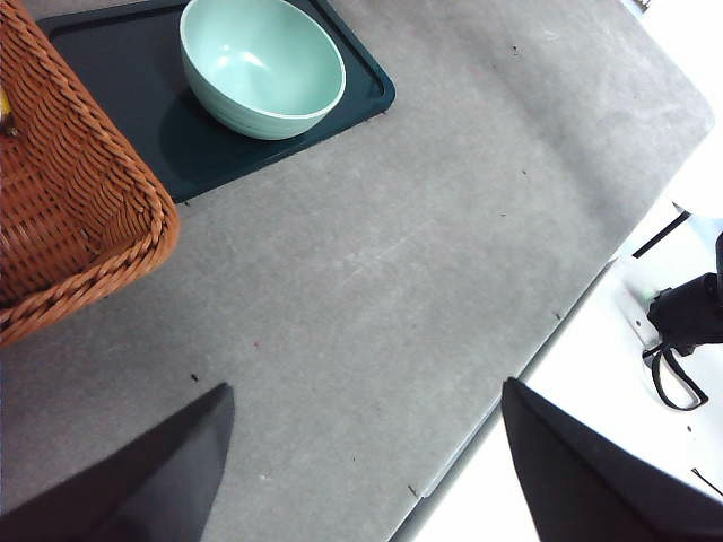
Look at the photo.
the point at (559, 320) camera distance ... 47.2 cm
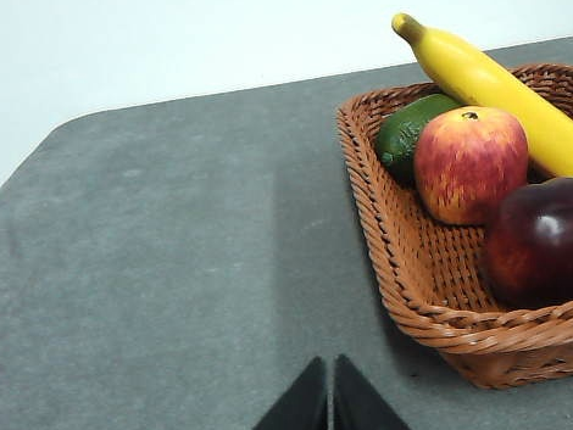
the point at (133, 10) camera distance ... 67.1 cm
